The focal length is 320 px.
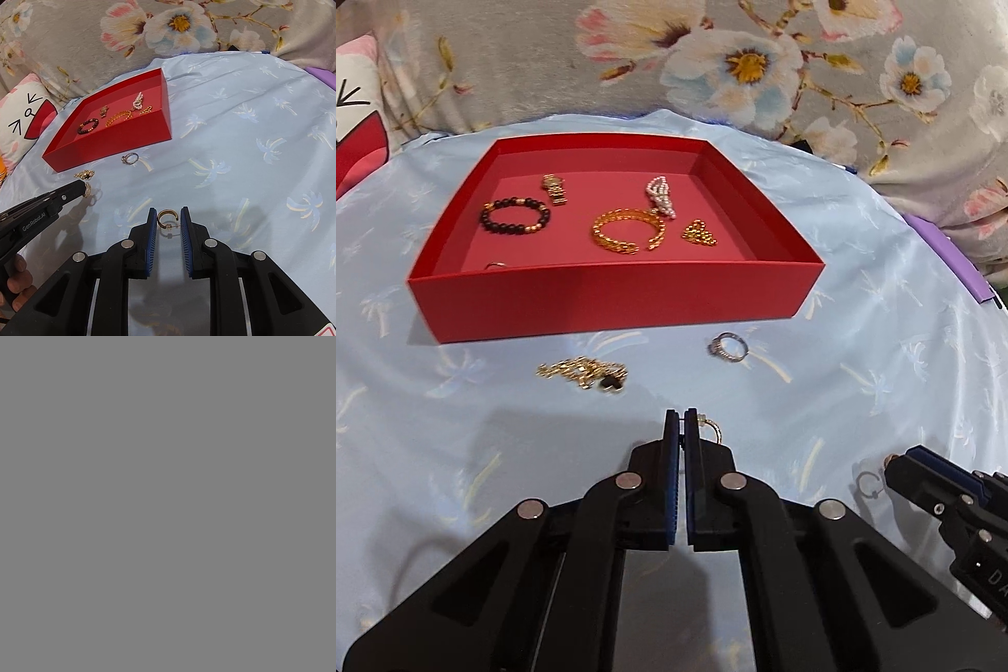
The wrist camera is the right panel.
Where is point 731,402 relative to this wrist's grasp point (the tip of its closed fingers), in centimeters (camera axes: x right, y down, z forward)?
(2.8, 0.1, 3.4)

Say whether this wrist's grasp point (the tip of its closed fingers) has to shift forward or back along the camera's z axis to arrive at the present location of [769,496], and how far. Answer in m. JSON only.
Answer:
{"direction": "back", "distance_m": 0.062}

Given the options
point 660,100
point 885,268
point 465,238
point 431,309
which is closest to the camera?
point 431,309

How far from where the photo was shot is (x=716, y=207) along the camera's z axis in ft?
1.00

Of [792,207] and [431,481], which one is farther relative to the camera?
[792,207]

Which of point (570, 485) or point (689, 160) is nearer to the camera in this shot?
point (570, 485)

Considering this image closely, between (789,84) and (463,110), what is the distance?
1.761 ft

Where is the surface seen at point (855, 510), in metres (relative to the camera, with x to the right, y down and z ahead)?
(0.097, 0.094, 0.130)

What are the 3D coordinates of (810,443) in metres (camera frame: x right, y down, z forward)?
(0.075, 0.058, 0.155)

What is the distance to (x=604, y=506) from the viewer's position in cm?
6.7

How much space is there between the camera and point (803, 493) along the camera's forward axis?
0.445 ft

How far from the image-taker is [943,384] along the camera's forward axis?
20.4 centimetres

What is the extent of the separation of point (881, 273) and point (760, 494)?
0.32 m

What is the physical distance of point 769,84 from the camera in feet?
1.22

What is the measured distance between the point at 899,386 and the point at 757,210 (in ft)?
0.60

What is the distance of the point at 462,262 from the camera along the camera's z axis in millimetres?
191

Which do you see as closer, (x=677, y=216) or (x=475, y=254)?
(x=475, y=254)

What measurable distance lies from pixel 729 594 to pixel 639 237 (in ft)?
0.79

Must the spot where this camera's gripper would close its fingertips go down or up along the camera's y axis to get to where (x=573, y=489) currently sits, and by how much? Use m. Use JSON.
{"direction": "down", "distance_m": 0.031}

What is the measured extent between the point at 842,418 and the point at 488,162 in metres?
0.36

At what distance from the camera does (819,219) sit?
13.25 inches

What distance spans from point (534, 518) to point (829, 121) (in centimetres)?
63.7

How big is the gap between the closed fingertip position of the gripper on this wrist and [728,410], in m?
0.04

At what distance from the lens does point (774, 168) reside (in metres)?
0.38

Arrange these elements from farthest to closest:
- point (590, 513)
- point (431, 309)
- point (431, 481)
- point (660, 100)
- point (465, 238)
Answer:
point (660, 100)
point (465, 238)
point (431, 309)
point (431, 481)
point (590, 513)

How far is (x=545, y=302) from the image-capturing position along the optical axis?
0.493 ft

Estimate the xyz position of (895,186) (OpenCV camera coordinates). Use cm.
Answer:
(45.0, -30.4, 47.5)
